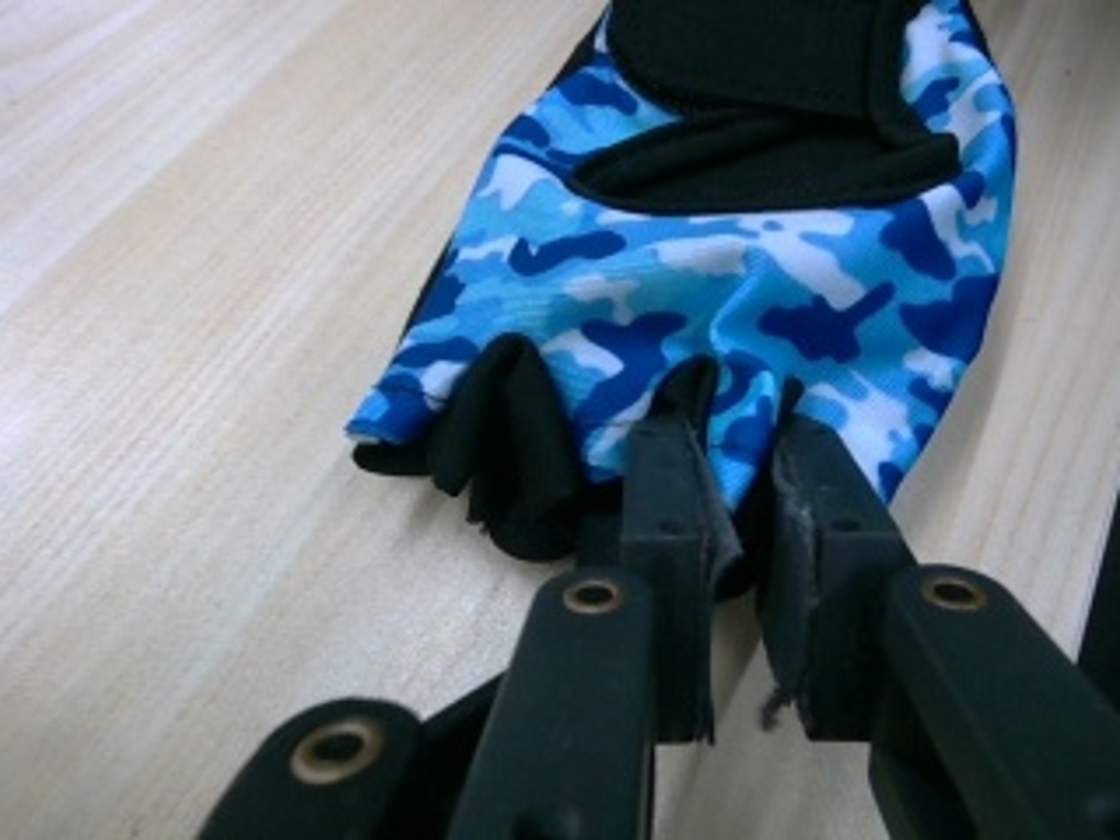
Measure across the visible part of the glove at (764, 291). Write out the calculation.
Physical span ≈ 7.3 cm
Edge pixels: (496, 151), (951, 390)
Span in the image = √((951 − 496)² + (390 − 151)²) = 514 px
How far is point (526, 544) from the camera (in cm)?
9.8
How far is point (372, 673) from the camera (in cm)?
10.7
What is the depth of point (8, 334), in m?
0.137
